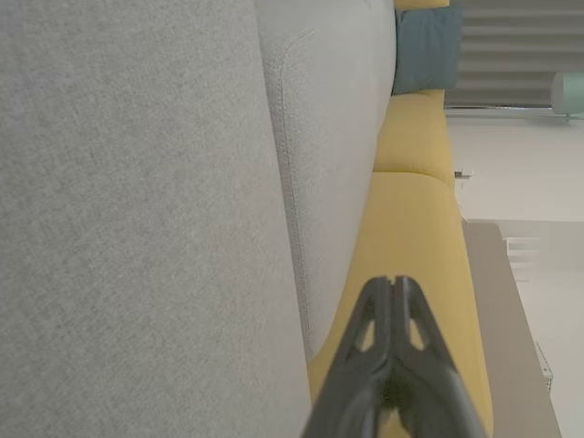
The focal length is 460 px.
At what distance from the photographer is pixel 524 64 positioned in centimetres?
335.2

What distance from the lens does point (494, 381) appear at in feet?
3.863

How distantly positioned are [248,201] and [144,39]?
0.458 feet

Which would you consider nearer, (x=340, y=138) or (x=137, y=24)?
(x=137, y=24)

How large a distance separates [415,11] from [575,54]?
1.616 m

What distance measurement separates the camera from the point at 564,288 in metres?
1.898

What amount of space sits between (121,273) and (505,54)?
378.4 cm

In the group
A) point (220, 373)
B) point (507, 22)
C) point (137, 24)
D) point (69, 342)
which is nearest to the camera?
point (69, 342)

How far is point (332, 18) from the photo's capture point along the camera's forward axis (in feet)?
3.077

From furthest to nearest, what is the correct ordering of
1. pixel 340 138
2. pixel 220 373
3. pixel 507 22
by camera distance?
pixel 507 22, pixel 340 138, pixel 220 373

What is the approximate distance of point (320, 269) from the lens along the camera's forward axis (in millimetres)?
769

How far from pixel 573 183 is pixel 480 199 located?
56.7cm

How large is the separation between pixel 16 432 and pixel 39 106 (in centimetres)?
10.7

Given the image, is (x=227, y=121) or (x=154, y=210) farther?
(x=227, y=121)

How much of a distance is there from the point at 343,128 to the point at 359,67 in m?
0.315

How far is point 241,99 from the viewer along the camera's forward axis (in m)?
0.347

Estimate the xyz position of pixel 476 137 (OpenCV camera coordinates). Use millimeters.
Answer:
(1222, -551, 2962)

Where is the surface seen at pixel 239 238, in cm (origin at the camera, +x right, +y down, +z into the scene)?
(-3.4, 1.4, 32.9)

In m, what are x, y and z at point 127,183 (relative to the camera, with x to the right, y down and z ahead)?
(-0.069, -0.015, 0.216)

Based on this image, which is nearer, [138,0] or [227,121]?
[138,0]

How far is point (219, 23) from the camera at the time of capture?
12.19 inches

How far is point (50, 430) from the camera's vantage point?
175 mm

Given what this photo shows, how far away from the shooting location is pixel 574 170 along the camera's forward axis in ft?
7.824
